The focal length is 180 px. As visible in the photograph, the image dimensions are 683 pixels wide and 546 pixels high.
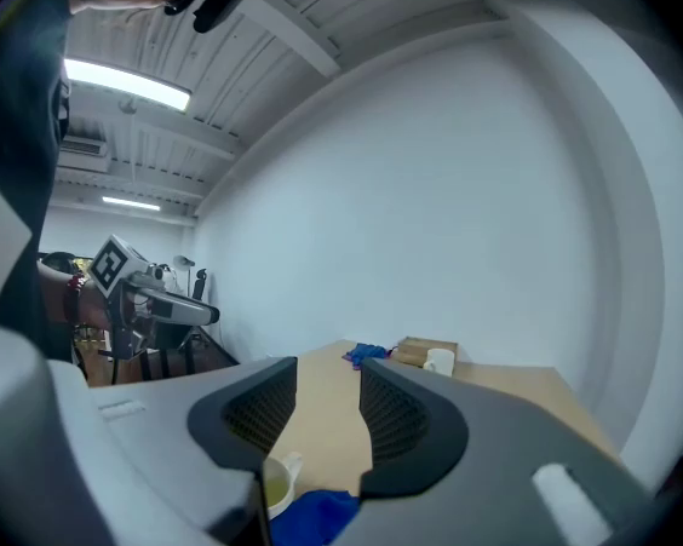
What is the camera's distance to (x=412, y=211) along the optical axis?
78.7 cm

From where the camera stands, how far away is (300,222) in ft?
4.166

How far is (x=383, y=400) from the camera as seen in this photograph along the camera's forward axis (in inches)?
3.13

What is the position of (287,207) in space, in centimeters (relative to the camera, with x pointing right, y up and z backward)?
(-43.1, 53.0, -138.4)

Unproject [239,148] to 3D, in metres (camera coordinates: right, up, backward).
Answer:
(-1.509, 1.881, -2.167)

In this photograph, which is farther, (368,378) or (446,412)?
(368,378)

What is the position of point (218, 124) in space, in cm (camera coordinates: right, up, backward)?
(-168.2, 209.5, -178.2)

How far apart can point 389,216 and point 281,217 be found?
950 mm

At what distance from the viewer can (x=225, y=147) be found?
201.9cm

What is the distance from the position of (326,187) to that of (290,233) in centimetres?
45.3

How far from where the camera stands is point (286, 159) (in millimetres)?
1433

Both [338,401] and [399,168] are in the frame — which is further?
[399,168]

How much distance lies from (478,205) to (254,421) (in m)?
0.873

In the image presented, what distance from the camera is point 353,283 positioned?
0.984 meters

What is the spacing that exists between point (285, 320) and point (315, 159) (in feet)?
4.101

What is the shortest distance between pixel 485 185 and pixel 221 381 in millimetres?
916

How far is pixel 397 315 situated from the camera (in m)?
0.822

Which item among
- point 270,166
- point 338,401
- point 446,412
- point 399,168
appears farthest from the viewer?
point 270,166

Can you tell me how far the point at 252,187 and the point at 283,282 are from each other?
128.1cm

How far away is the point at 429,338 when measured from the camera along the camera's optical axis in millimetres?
725

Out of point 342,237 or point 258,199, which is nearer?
point 342,237

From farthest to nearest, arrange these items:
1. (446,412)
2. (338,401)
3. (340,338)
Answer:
(340,338)
(338,401)
(446,412)

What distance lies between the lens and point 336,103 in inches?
42.62
